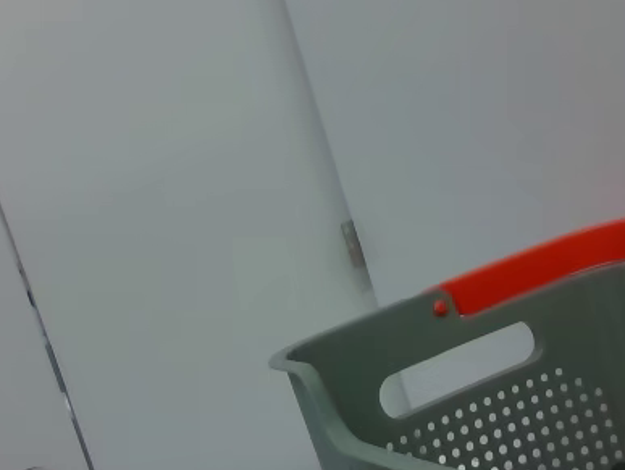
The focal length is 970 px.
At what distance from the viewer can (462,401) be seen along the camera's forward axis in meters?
0.583

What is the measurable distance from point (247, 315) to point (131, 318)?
108mm

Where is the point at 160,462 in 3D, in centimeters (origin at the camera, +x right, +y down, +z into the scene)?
(-13.8, 20.8, 87.6)

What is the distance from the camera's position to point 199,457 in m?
0.887

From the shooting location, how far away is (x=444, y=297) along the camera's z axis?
0.590 meters

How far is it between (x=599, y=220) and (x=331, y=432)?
29.0cm

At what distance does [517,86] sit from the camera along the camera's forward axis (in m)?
0.692

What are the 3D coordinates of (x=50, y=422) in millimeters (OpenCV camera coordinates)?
(-232, 166, 850)

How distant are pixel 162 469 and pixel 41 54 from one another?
38.8 centimetres

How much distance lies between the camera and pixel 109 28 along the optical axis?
0.879 metres

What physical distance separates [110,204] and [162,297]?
0.318 ft

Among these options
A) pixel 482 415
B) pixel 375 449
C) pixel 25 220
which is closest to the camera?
pixel 375 449

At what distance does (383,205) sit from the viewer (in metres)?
0.868

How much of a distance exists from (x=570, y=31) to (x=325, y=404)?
0.314m

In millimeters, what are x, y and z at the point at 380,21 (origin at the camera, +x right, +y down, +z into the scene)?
(53, -170, 800)

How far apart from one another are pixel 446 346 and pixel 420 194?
25.6cm

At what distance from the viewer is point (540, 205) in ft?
2.313

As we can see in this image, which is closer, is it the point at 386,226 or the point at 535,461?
the point at 535,461

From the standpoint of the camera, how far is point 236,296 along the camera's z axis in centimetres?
90.2

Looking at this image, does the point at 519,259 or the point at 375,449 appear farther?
the point at 519,259

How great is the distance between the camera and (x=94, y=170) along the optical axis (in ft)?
2.855

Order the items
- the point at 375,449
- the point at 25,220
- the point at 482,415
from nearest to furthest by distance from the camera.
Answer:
the point at 375,449 < the point at 482,415 < the point at 25,220

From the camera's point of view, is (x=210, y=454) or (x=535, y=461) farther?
(x=210, y=454)
